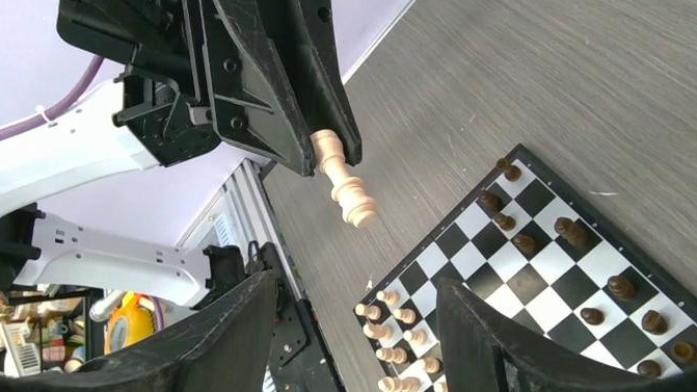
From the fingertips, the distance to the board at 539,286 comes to 33.3 cm.
